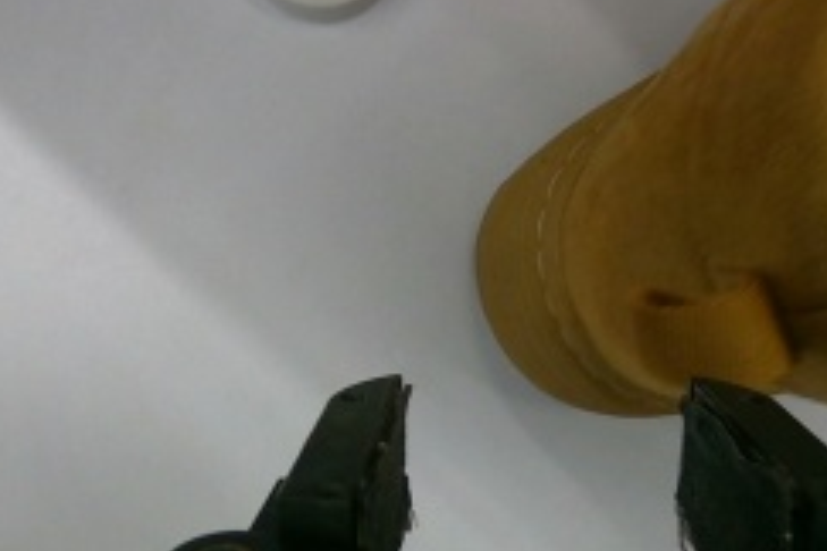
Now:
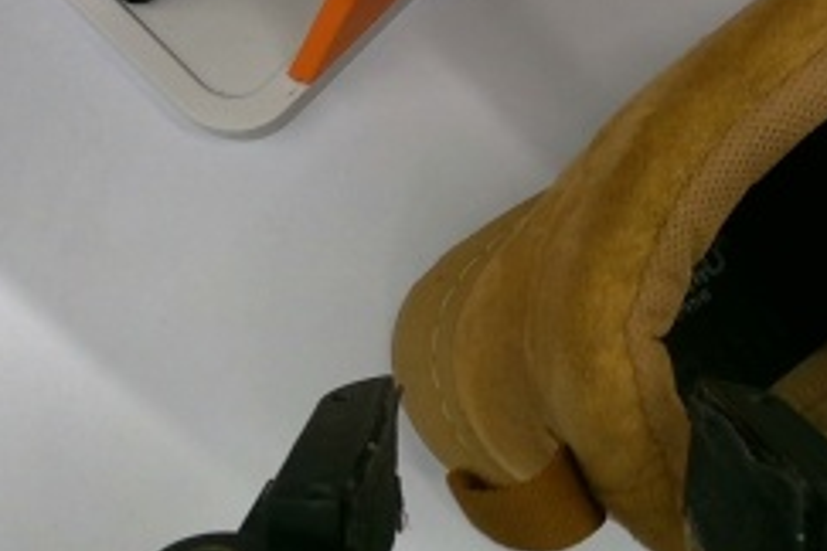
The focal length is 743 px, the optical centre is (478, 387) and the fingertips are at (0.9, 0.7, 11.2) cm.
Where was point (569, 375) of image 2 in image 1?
[790, 162]
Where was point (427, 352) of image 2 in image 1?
[530, 238]
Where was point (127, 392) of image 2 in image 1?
[191, 293]
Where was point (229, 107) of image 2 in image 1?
out of view
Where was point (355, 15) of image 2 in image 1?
out of view
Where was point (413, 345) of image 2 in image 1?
[510, 237]
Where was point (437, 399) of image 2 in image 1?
[539, 291]
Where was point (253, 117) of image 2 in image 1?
out of view
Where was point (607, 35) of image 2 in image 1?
out of view
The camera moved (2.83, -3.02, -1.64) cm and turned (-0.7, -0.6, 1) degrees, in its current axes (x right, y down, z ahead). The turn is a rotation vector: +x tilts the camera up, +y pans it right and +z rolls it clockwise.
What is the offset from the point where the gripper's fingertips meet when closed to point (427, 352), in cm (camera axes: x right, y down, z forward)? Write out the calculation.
Same point in image 1: (530, 238)
Lens distortion: small
Without the rotation = (530, 238) rotated by (0.7, 0.6, -1) degrees = (535, 227)
Disparity in y = 227 - 352 = -125 px
Pixels from centre = 227 - 387 = -160 px
Depth = (focal length * move down - pixels from centre * move ahead) / disparity = (743 * (-3.02) - (-160) * (-1.64)) / (-125) = (-2243.86 - 262.4) / (-125) = -2506.26 / (-125) = 20.1 cm
Right of the camera = (x - centre x) * depth / focal length = (427 - 478) * 20.1 / 743 = -1.4 cm
Down from the camera = (y - centre y) * depth / focal length = (352 - 387) * 20.1 / 743 = -0.9 cm
From the fingertips = (right, down, depth) - fingertips = (-1.4, -0.9, 20.1) - (0.9, 0.7, 11.2) = (-2.3, -1.6, 8.9) cm
Between the fingers? no
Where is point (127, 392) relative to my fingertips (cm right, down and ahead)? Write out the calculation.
Same point in image 1: (191, 293)
Lens distortion: small
Without the rotation = (191, 293) rotated by (0.7, 0.6, -1) degrees = (198, 289)
Disparity in y = 289 - 392 = -103 px
Pixels from centre = 289 - 387 = -98 px
Depth = (focal length * move down - pixels from centre * move ahead) / disparity = (743 * (-3.02) - (-98) * (-1.64)) / (-103) = (-2243.86 - 160.72) / (-103) = -2404.58 / (-103) = 23.3 cm
Right of the camera = (x - centre x) * depth / focal length = (127 - 478) * 23.3 / 743 = -11.0 cm
Down from the camera = (y - centre y) * depth / focal length = (392 - 387) * 23.3 / 743 = 0.2 cm
From the fingertips = (right, down, depth) - fingertips = (-11.0, 0.2, 23.3) - (0.9, 0.7, 11.2) = (-11.9, -0.5, 12.1) cm
Between the fingers? no
